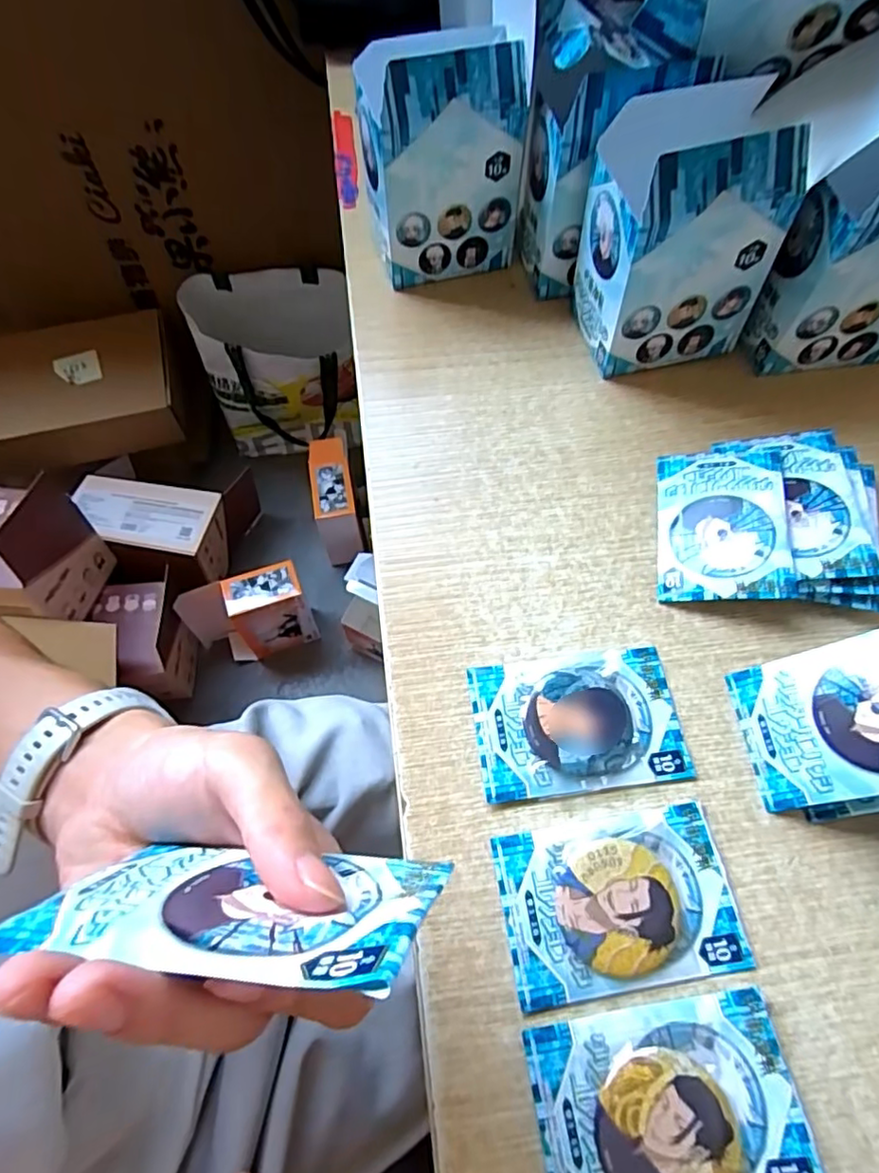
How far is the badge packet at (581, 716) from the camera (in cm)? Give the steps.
Edge pixels: (475, 738), (675, 712)
Real size ≈ 10.3 cm
Apparent size = √((675 - 475)² + (738 - 712)²) = 202 px
Focal length ≈ 610 px
Depth = focal length · real size / apparent size = 610 · 10.3 / 202 = 31.1 cm
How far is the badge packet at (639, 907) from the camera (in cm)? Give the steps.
Edge pixels: (504, 929), (730, 884)
Real size ≈ 10.4 cm
Apparent size = √((730 - 504)² + (929 - 884)²) = 230 px
Depth = focal length · real size / apparent size = 610 · 10.4 / 230 = 27.6 cm
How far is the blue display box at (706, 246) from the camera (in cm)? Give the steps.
Edge pixels: (719, 81), (671, 365)
Real size ≈ 17.9 cm
Apparent size = √((719 - 671)² + (365 - 81)²) = 288 px
Depth = focal length · real size / apparent size = 610 · 17.9 / 288 = 37.9 cm
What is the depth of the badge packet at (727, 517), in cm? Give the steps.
Edge pixels: (727, 451), (727, 600)
Real size ≈ 8.7 cm
Apparent size = 600 - 451 = 149 px
Depth = focal length · real size / apparent size = 610 · 8.7 / 149 = 35.6 cm
